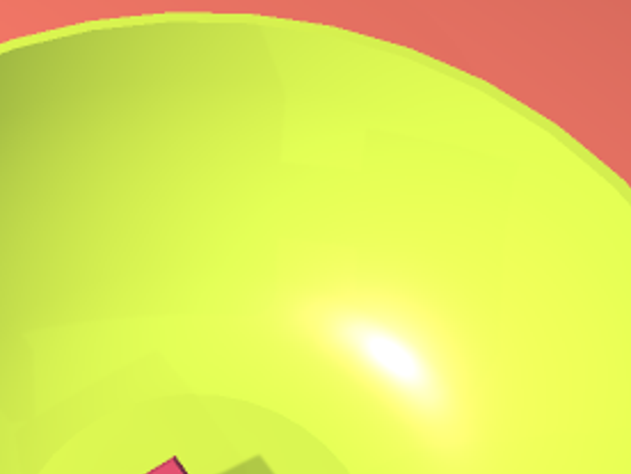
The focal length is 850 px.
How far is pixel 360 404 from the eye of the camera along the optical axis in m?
0.180

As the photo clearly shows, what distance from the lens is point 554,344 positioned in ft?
0.531

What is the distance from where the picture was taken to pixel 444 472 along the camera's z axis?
170 mm

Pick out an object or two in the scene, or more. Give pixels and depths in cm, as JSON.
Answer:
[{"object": "bowl", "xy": [234, 328], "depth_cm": 18.7}]

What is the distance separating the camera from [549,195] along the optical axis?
0.519ft

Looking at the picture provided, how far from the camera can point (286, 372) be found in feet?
0.604
